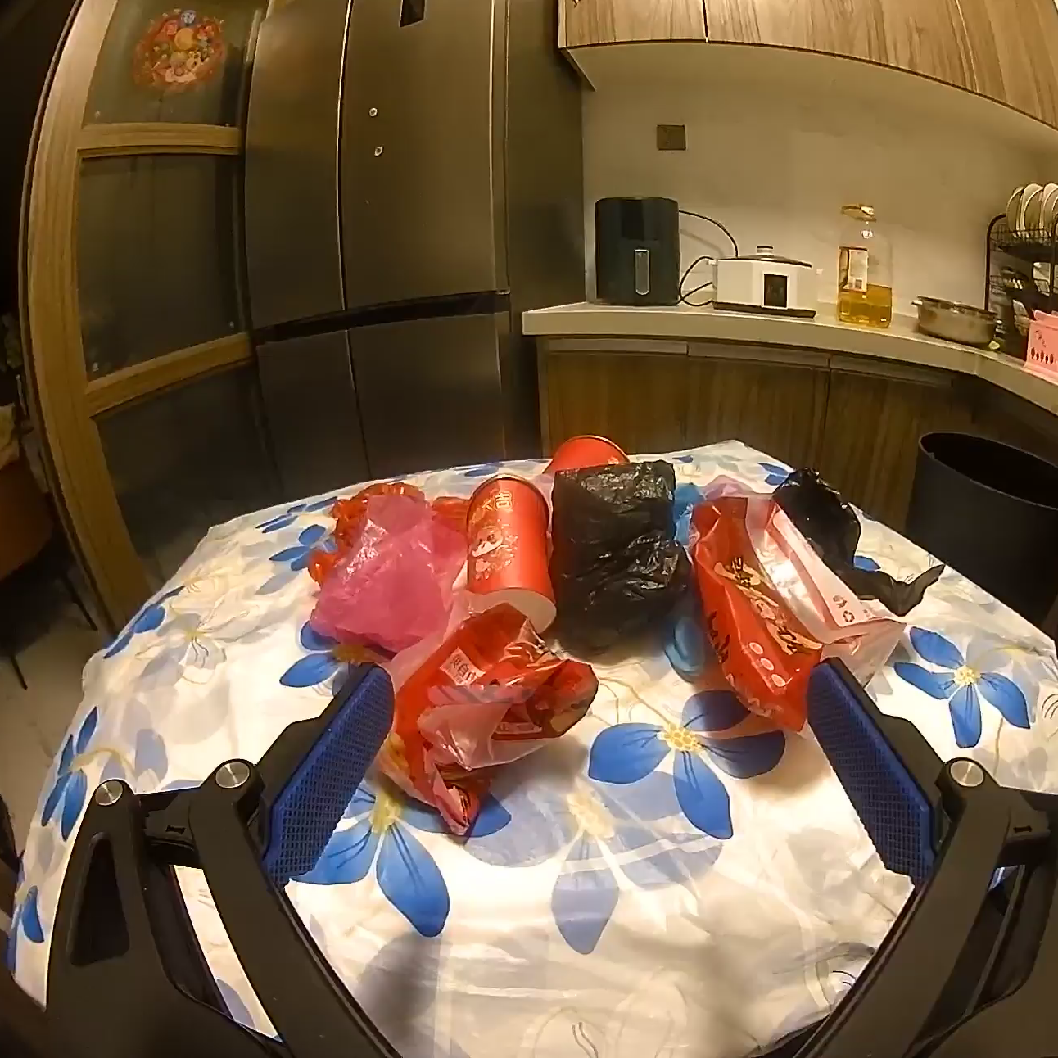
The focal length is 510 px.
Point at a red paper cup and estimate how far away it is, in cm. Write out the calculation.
Pixel: (507, 543)
Opposite edges: (469, 558), (547, 552)
Span in the image = sqrt((547 - 469)^2 + (558 - 552)^2) = 78 px
Physical span: about 4.7 cm
Distance = focal length * physical span / span in the image = 510 * 4.7 / 78 = 30.7 cm
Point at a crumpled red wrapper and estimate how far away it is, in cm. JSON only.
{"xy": [486, 707], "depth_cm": 18.7}
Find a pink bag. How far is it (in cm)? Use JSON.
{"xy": [380, 584], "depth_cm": 21.5}
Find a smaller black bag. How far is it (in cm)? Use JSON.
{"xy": [830, 526], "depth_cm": 33.6}
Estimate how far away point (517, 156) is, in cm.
82.8
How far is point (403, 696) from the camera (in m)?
0.184
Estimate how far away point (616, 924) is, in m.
0.149
